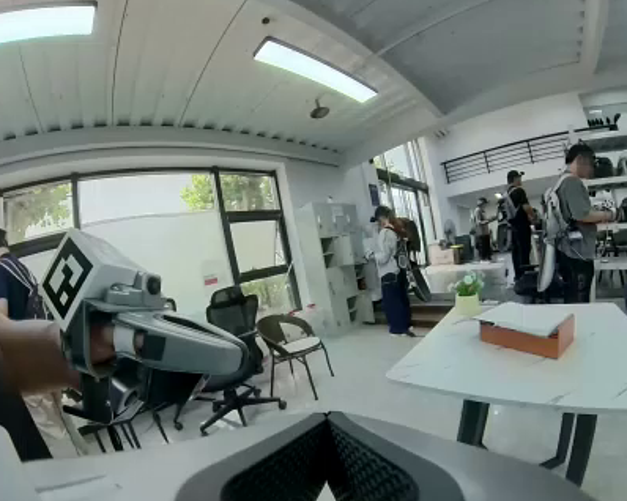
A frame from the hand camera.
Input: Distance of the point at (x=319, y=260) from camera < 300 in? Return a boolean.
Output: true
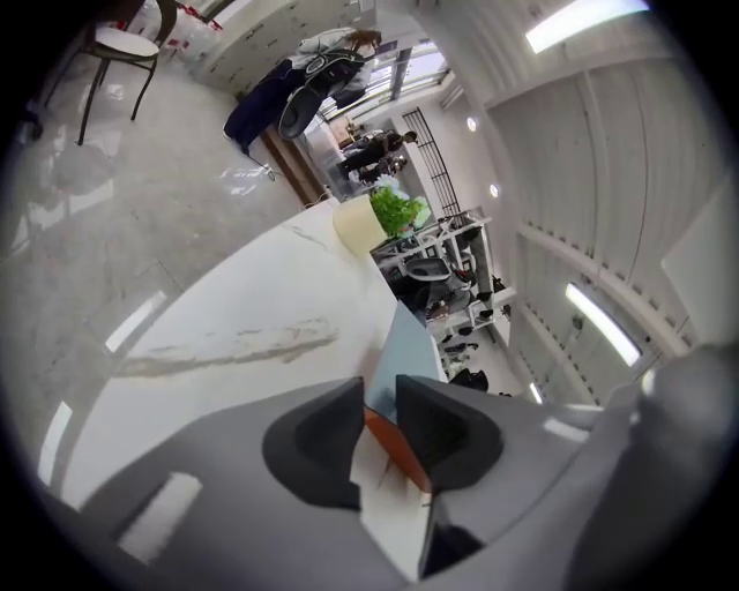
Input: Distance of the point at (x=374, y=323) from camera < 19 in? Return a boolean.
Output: true
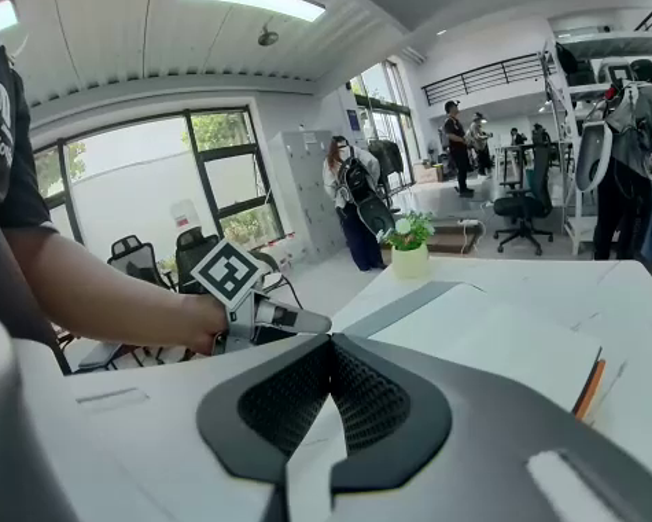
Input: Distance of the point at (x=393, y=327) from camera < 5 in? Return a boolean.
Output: false
